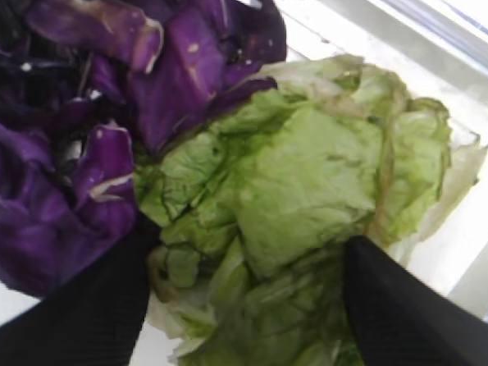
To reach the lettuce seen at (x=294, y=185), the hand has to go right.
